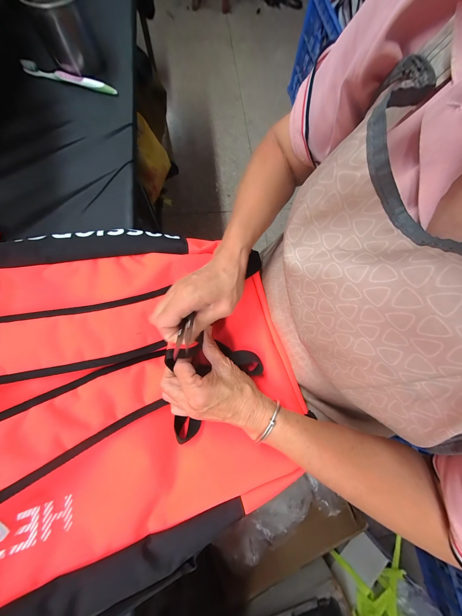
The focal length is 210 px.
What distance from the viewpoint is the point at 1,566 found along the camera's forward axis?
0.206m

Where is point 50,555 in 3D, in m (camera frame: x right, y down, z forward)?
(-0.184, 0.254, 0.217)

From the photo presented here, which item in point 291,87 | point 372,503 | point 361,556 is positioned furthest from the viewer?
point 291,87

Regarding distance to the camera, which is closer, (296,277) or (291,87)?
(296,277)

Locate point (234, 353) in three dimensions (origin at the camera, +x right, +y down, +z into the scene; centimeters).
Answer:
(0.4, 6.2, 29.2)

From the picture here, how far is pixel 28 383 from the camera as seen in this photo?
244 mm

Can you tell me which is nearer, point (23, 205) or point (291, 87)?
point (23, 205)

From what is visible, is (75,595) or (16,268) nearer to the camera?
(75,595)

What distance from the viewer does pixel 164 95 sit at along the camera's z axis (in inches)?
35.23

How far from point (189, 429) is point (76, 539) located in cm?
15.0

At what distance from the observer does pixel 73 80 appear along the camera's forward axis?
0.417 meters

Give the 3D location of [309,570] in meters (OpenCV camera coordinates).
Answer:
(0.208, 0.700, 0.563)

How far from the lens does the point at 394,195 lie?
14.5cm

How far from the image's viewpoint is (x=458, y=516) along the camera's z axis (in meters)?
0.159

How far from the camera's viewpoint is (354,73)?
0.543 ft

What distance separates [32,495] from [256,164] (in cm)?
48.7

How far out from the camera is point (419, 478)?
20.1 centimetres

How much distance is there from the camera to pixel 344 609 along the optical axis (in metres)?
0.466

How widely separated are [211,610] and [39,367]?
76.1 centimetres

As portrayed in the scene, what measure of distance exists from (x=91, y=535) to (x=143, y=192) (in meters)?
0.828

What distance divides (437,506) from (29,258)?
21.02 inches

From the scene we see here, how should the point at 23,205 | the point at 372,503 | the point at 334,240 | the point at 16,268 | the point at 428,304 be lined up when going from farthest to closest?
the point at 23,205
the point at 16,268
the point at 372,503
the point at 334,240
the point at 428,304

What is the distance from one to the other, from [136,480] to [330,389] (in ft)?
0.879
